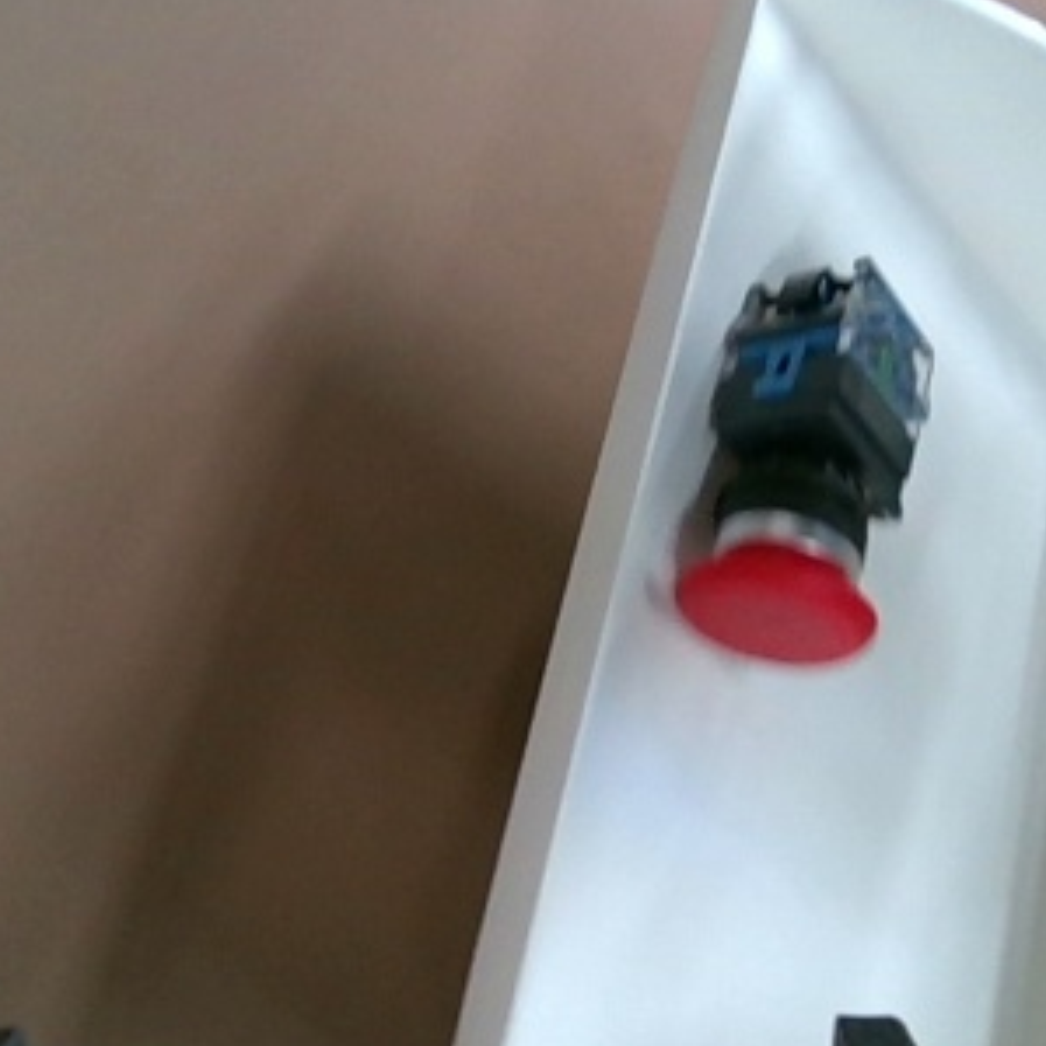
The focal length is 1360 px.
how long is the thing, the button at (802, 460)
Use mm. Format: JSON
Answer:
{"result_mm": 84}
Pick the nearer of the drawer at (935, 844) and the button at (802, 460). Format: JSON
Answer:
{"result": "button"}
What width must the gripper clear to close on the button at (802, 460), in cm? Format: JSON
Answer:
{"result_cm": 4.3}
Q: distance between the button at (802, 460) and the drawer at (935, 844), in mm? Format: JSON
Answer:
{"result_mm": 125}
